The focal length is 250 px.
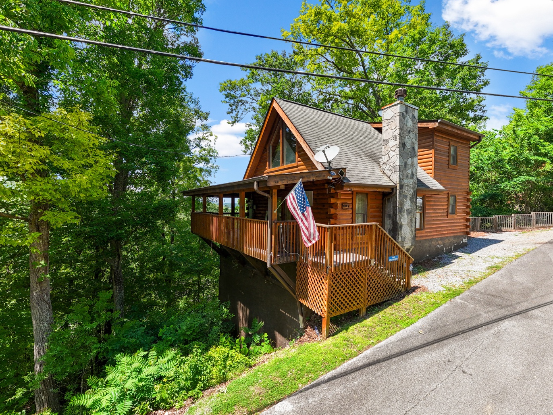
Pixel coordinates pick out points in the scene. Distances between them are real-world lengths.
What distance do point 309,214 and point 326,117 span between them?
850cm

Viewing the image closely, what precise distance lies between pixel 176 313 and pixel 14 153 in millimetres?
7749

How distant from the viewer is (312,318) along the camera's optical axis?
774cm

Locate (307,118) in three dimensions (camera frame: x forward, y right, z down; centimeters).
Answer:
(1166, 153, -414)

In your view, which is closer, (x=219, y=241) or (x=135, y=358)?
(x=135, y=358)

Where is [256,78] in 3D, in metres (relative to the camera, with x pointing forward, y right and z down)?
(24.74, -1.75, -12.54)

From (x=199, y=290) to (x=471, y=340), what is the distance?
749 inches

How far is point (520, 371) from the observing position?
14.1 ft

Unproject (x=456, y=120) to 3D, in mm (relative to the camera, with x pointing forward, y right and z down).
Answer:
(22208, 16862, -8106)

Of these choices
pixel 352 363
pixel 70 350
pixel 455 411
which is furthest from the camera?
pixel 70 350

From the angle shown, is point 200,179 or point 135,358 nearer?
point 135,358

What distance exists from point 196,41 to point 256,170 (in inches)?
383

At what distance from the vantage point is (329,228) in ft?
21.3

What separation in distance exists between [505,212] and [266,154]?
23.7 meters

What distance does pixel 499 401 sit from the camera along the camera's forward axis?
3.80m

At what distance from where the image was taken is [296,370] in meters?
5.24

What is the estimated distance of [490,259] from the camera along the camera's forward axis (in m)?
10.6

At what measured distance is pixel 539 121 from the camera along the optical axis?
19508mm

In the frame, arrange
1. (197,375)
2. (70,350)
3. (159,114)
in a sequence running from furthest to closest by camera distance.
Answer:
(159,114) → (70,350) → (197,375)

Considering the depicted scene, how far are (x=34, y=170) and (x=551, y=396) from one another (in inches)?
515

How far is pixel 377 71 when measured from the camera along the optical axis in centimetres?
2453

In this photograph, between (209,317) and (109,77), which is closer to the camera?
(209,317)

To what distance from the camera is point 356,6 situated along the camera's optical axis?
2380 centimetres
